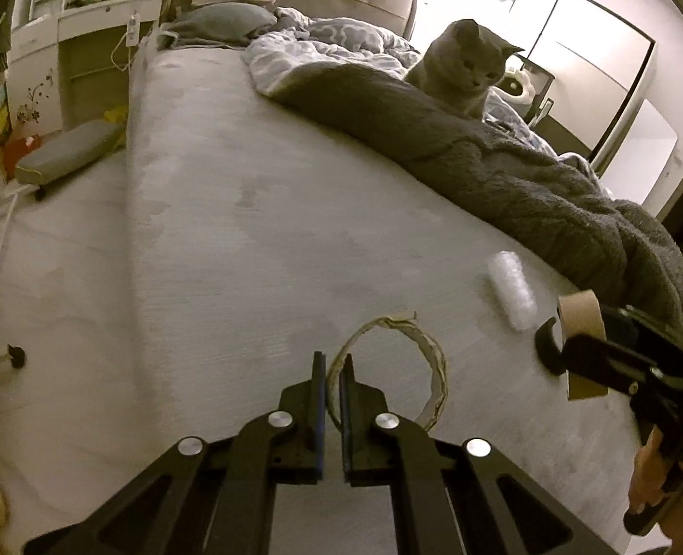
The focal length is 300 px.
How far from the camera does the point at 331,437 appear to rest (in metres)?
0.122

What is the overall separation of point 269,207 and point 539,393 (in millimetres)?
254

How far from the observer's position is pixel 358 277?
0.198 m

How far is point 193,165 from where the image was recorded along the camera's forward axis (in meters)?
0.236

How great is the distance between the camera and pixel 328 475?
0.115 m

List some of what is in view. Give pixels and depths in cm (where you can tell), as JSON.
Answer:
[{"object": "low grey stool", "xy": [65, 153]}, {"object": "cardboard tape ring", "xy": [431, 358]}, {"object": "grey bed", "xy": [262, 237], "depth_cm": 19.8}, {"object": "tan ring", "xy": [581, 307]}, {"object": "grey cat", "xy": [465, 69], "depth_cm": 30.2}, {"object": "dark blanket", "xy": [528, 184], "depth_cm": 30.5}]

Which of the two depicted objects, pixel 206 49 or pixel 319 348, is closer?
pixel 319 348

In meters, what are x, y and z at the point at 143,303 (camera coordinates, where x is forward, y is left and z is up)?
(0.165, 0.131, -0.016)

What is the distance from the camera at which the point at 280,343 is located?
15.4cm

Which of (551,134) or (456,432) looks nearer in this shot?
(456,432)

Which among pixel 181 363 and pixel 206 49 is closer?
pixel 181 363

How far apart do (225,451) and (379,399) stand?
5.0 cm

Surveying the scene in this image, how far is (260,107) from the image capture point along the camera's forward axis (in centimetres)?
34.4

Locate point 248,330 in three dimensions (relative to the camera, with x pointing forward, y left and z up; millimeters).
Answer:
(154, 51, -29)

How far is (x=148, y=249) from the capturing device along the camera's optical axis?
183 mm

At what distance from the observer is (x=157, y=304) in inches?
6.29

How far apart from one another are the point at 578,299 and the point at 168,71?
705mm

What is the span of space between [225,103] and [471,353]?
410 mm
